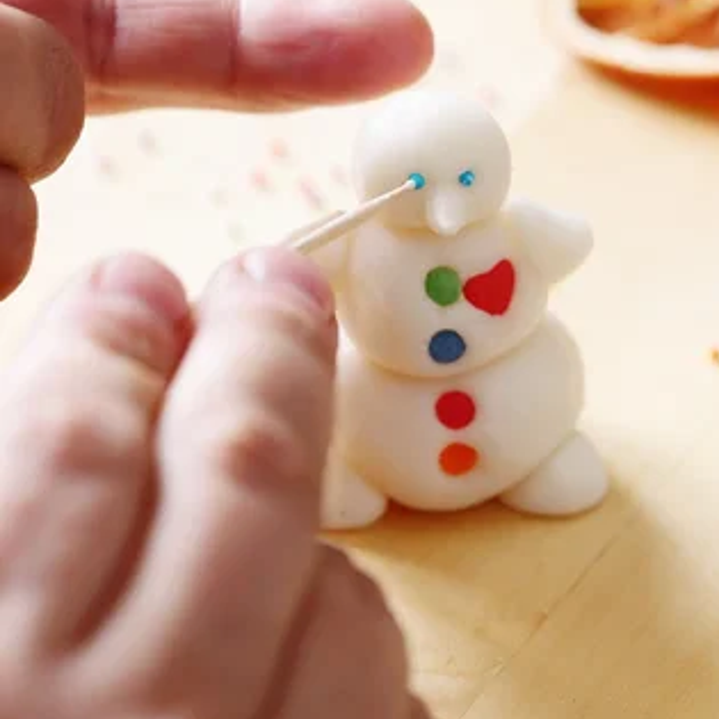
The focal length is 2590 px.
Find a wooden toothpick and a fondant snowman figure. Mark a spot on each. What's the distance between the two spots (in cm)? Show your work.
Wooden toothpick: at (348, 220), depth ≈ 28.8 cm
Fondant snowman figure: at (455, 329), depth ≈ 29.8 cm
Gap across the image ≈ 1.8 cm
Depth gap = 29.8 − 28.8 = 1.0 cm
Distance = √(gap across the image² + depth gap²) = √(1.8² + 1.0²) = 2.1 cm
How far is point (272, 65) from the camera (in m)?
0.317
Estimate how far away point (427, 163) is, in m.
0.291
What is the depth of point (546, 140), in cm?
36.9
